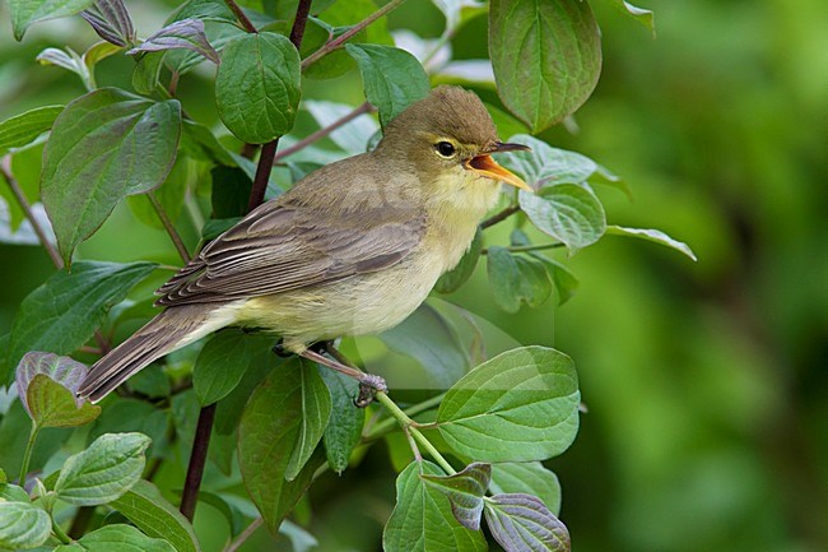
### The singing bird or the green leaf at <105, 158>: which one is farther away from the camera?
the singing bird

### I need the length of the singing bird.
5 in

